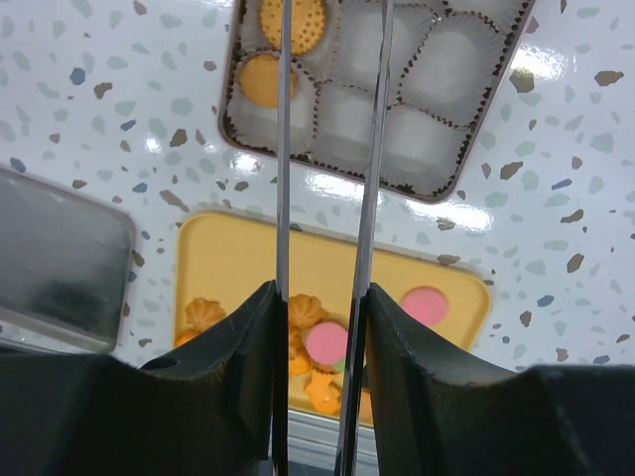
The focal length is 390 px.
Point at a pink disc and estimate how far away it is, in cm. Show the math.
Position in the image: (424, 302)
Opposite edges: (410, 290), (443, 319)
Span in pixels = √((443 - 410)² + (319 - 290)²) = 44 px
True span ≈ 4.5 cm
Distance = focal length × true span / span in pixels = 390 × 4.5 / 44 = 39.9 cm
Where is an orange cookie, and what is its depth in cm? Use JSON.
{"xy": [272, 17], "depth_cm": 27.6}
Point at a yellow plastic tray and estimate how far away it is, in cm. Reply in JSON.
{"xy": [225, 260], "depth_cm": 38.9}
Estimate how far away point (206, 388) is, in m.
0.054
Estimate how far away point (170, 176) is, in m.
0.358
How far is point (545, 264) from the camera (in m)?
0.362
